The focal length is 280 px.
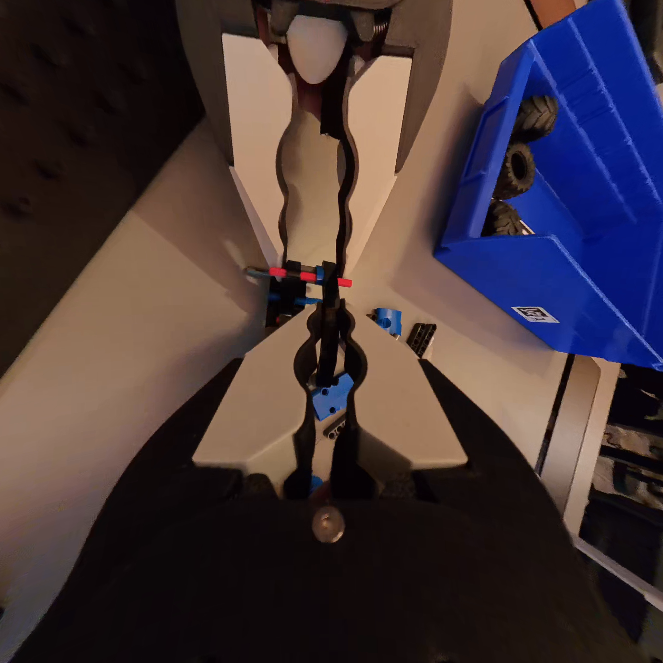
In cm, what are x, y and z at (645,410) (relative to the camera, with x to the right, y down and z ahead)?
(163.3, 41.0, 144.6)

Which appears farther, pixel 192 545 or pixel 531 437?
pixel 531 437

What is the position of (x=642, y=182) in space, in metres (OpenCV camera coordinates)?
(0.356, -0.171, 0.318)

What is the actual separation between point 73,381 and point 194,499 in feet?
0.460

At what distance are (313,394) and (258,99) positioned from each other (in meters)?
0.169

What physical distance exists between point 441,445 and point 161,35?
228mm

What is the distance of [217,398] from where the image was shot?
0.258 feet

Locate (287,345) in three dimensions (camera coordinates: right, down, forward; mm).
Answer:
(-16, 5, 100)

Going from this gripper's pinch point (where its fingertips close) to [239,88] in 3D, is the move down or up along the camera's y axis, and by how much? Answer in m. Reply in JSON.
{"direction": "up", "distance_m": 0.077}

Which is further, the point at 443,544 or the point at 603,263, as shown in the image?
the point at 603,263

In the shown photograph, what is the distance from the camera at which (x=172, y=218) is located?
165mm

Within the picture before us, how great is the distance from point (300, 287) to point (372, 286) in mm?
90

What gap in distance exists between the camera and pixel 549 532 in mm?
52

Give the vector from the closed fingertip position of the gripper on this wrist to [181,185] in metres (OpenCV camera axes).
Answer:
(-0.091, -0.073, 0.014)

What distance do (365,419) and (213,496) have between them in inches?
1.52

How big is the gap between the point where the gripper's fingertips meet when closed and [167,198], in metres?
0.117

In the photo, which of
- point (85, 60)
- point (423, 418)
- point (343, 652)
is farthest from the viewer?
point (85, 60)

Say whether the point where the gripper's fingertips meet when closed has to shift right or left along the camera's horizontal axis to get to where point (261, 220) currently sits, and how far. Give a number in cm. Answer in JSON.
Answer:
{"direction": "left", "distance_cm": 3.5}

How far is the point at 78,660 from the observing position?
0.036 metres

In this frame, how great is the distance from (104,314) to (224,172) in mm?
111

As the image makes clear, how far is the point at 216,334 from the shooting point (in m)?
0.179

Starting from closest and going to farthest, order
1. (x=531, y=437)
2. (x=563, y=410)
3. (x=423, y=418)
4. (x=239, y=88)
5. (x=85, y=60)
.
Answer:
(x=423, y=418), (x=239, y=88), (x=85, y=60), (x=531, y=437), (x=563, y=410)

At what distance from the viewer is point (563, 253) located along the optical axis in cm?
18.2

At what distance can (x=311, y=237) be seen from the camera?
0.684 ft

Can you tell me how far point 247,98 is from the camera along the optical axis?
107 millimetres

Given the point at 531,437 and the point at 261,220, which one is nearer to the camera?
the point at 261,220

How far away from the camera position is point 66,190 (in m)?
0.130
